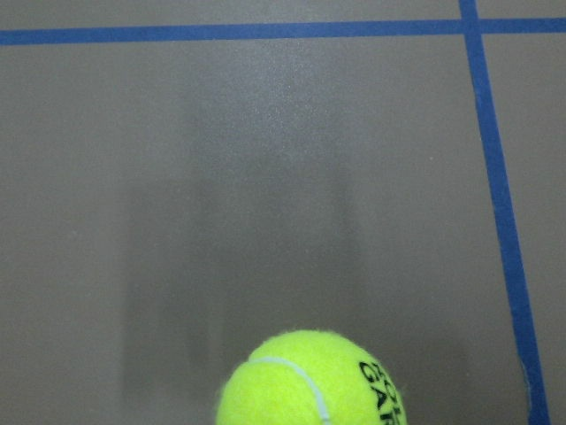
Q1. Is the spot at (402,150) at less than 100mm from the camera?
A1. No

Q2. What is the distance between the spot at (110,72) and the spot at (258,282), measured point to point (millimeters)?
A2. Roughly 145mm

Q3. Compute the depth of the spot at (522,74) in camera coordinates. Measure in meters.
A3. Roughly 0.232m

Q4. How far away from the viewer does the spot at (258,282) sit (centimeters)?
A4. Roughly 20.3cm

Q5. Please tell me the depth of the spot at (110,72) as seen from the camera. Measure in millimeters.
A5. Roughly 230mm

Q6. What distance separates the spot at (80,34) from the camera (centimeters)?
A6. Roughly 23.6cm

